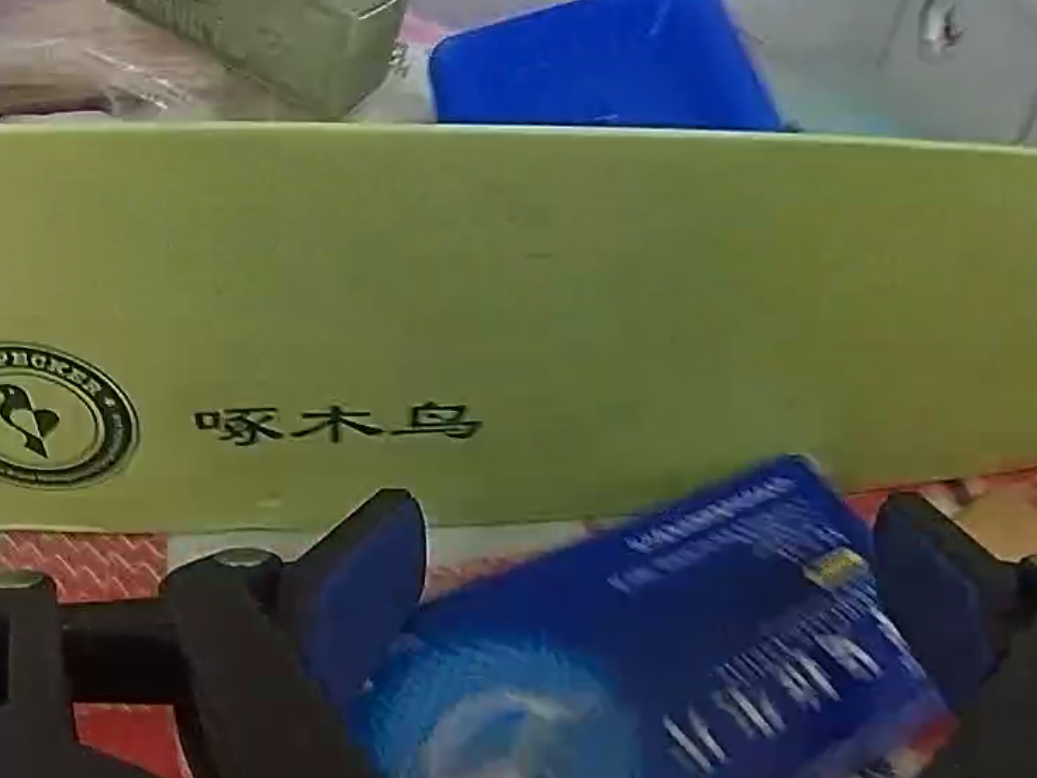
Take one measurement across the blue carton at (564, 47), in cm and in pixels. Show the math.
Actual size: about 5.4 cm
Edges: (437, 45), (748, 52)
Size in the image = sqrt((748 - 437)^2 + (52 - 45)^2) = 311 px
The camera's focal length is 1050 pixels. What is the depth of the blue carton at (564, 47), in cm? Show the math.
Depth = focal length * actual size / size in the image = 1050 * 5.4 / 311 = 18.2 cm
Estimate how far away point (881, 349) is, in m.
0.180
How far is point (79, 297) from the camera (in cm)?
12.9
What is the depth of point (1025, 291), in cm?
18.0
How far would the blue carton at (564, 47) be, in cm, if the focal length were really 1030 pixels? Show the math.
Depth = focal length * actual size / size in the image = 1030 * 5.4 / 311 = 17.9 cm
